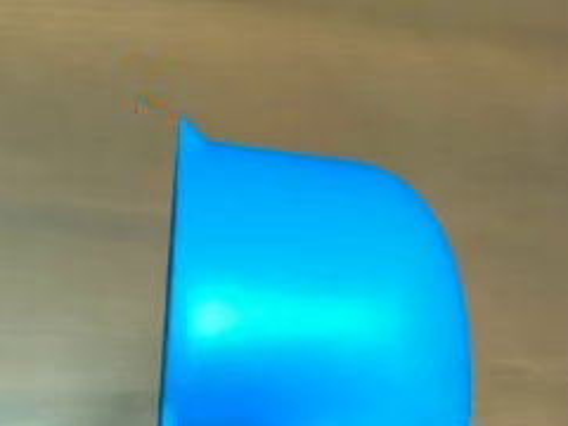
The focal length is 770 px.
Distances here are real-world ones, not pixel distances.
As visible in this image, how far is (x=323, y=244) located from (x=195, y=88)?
1.114 ft

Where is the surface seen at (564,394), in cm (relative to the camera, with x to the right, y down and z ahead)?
(14.9, 9.8, 43.3)

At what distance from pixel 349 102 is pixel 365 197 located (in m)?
0.360

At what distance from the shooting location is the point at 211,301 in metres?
0.105

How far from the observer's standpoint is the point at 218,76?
0.450m

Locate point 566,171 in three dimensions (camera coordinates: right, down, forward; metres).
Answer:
(0.177, -0.026, 0.518)

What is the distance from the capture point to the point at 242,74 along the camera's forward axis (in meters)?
0.458

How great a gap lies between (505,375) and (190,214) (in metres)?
0.350

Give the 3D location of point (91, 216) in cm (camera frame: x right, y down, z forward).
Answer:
(-9.7, 0.2, 37.7)

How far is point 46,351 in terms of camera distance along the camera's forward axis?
0.336 meters

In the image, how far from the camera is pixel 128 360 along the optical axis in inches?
13.77

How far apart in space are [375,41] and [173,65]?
0.466ft

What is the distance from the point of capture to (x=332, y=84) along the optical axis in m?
0.481

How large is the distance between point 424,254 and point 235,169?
0.105 feet

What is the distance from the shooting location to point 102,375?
34.2cm

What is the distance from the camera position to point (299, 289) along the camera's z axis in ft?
0.358

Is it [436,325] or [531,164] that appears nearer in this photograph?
[436,325]

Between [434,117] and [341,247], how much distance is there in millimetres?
398

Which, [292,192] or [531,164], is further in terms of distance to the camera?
[531,164]

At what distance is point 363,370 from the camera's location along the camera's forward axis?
0.351ft
